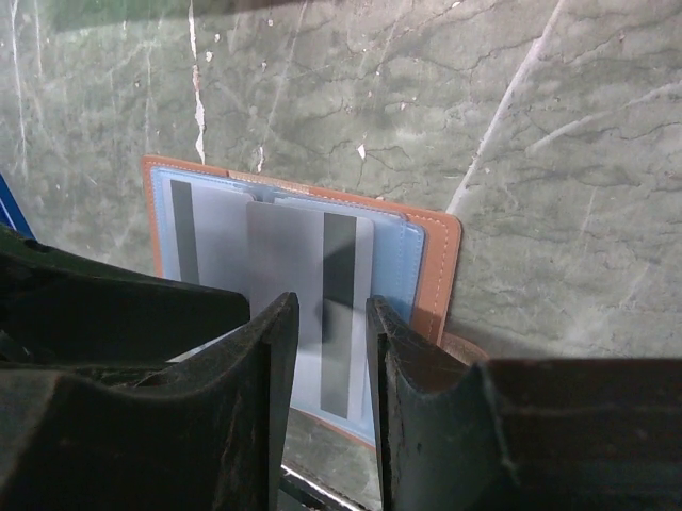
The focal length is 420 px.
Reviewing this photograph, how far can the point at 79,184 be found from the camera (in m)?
0.26

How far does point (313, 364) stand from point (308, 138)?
3.65 inches

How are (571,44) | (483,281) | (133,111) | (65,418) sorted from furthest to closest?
1. (133,111)
2. (483,281)
3. (571,44)
4. (65,418)

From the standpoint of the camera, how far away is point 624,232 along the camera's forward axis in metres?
0.11

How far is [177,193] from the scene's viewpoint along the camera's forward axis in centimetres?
20.0

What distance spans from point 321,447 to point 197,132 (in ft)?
0.52

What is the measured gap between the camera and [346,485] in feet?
0.65

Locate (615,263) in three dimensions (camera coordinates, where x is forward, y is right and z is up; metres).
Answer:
(0.112, 0.072, -0.003)

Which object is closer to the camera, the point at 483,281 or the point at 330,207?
the point at 483,281

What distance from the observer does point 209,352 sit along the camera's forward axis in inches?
3.72

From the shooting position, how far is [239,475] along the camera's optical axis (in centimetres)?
6.9

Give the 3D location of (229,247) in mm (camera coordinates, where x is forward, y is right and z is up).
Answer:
(186, -53, 2)

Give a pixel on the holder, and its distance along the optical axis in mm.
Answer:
[443, 266], 138 mm

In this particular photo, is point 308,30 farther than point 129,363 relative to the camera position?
No

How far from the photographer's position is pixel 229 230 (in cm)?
18.4

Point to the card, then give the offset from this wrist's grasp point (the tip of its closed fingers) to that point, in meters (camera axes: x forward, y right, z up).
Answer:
[310,256], offset (0.014, -0.012, 0.015)

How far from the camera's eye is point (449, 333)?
5.71 inches

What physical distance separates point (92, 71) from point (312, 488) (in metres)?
0.25

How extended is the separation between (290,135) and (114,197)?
0.458 feet
